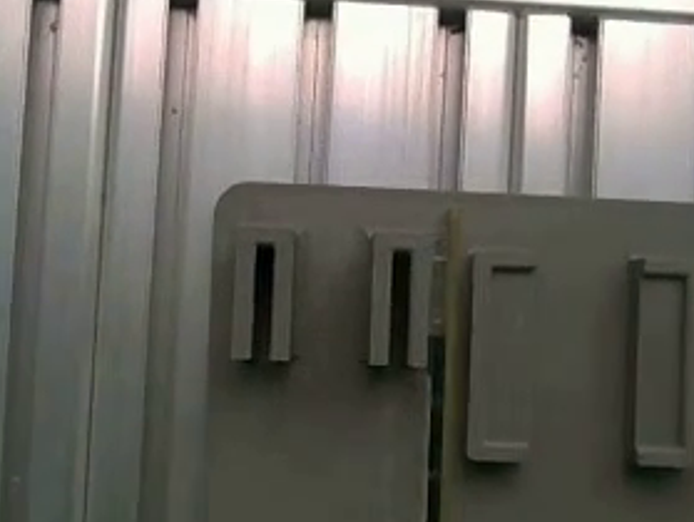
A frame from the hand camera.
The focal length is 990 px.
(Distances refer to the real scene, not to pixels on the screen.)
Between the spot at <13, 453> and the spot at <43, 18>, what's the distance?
approx. 130 mm
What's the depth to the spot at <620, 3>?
approx. 296 mm
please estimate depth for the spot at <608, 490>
approx. 281 mm
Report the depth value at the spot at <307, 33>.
approx. 301 mm
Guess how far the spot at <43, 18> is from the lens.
approx. 298 mm
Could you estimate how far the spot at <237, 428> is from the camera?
approx. 281 mm
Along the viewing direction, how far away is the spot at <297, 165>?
approx. 295 mm
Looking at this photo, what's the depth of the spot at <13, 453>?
approx. 286 mm
